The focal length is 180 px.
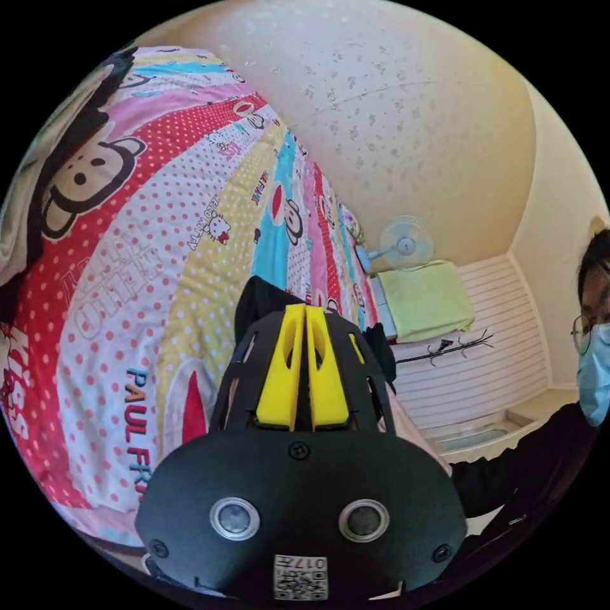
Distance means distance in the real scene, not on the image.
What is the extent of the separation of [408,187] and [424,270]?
125.0 cm

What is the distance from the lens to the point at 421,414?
1891 mm

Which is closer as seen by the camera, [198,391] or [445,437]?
[198,391]

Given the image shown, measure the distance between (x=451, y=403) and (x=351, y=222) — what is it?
2.517 m

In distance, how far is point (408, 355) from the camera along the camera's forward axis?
216.2cm

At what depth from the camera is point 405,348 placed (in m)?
2.228

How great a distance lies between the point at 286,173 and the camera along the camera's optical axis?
579mm

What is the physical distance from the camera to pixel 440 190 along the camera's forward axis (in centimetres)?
111.1

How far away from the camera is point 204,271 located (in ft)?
0.725

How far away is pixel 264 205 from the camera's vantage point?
39.0 cm

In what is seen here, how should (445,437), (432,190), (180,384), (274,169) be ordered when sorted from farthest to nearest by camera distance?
1. (445,437)
2. (432,190)
3. (274,169)
4. (180,384)

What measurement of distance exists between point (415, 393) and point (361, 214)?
2267 mm

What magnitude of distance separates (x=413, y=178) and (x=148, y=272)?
1721 mm

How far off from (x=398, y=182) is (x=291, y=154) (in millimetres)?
947

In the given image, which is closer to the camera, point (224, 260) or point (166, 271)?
point (166, 271)

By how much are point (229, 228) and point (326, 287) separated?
0.403 meters

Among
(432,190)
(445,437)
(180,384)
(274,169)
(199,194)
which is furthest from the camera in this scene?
(445,437)

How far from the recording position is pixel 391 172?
1.051 metres

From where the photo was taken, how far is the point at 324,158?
985 millimetres

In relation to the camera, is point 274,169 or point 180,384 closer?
point 180,384

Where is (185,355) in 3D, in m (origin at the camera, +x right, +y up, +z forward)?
(-0.138, -0.049, 0.174)

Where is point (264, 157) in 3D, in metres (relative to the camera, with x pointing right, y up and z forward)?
(-0.140, 0.496, 0.443)

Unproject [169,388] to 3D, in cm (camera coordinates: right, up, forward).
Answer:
(-14.4, -8.0, 14.5)
